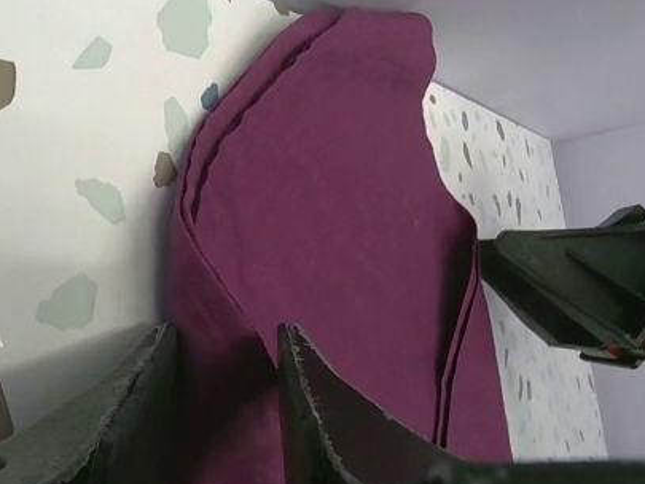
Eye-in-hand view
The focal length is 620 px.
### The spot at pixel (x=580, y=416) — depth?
I'd say 0.597 meters.

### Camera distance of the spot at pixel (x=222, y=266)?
0.176 meters.

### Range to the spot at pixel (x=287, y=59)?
About 0.219 meters.

